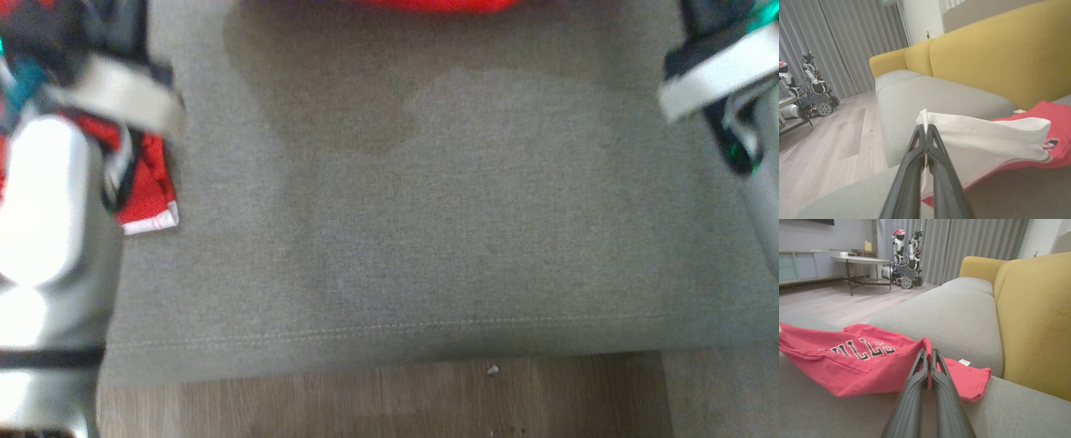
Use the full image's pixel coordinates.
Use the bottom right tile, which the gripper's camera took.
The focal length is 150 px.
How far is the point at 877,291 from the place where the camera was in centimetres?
245.1

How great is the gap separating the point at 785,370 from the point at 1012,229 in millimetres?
3668

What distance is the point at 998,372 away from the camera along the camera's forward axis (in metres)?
0.493

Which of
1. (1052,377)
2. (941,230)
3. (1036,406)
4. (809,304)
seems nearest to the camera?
(1036,406)

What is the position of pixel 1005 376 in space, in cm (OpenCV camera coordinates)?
(27.1, 16.1, 48.4)

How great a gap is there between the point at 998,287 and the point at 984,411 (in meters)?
1.440

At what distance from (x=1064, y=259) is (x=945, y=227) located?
11.191 feet

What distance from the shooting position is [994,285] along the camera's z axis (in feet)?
7.172

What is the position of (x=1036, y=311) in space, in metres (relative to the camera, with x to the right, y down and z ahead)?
(0.295, -0.046, 0.391)

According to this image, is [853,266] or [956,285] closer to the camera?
[956,285]

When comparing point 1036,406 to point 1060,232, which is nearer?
point 1036,406

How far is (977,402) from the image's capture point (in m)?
0.255

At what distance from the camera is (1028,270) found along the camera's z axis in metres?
0.641

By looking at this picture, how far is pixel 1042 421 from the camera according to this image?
0.776 ft

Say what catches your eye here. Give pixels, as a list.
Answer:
- shirt (855, 365)

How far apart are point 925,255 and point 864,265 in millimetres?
1341

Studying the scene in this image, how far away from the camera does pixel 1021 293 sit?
1.952 feet

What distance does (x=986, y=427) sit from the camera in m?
0.213
